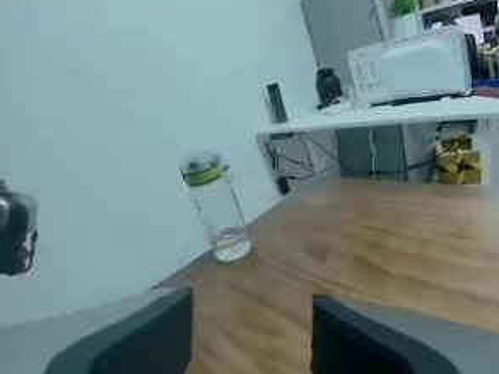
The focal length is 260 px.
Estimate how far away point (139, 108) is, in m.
1.026
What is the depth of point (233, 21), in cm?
127.3
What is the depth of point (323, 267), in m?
0.331
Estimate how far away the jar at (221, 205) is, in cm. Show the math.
True size ~ 6.4 cm
Endpoints: (197, 215), (236, 199)
Size in the image = sqrt((236 - 197)**2 + (215 - 199)**2) = 42 px
Depth = focal length * true size / size in the image = 260 * 6.4 / 42 = 39.6 cm
